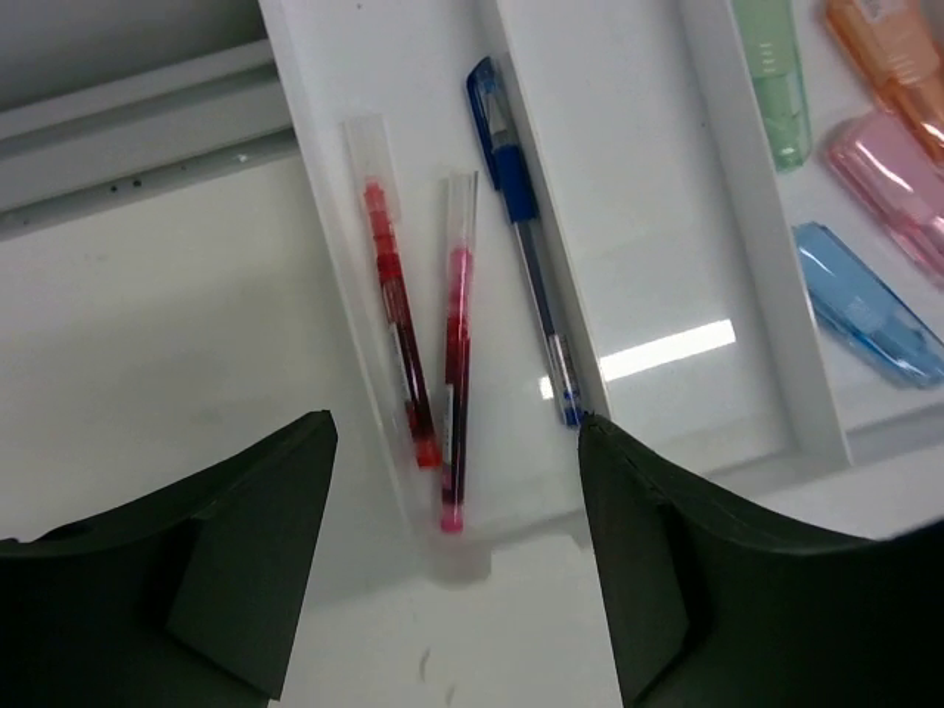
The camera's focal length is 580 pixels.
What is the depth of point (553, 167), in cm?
23.2
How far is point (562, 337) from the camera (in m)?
0.229
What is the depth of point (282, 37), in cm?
21.9
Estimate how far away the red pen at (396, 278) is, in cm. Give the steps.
Actual size ≈ 14.2 cm
Endpoints: (362, 117), (437, 465)
Size in the image = √((437 − 362)² + (465 − 117)²) = 356 px
Distance = focal length × actual size / size in the image = 580 × 14.2 / 356 = 23.1 cm
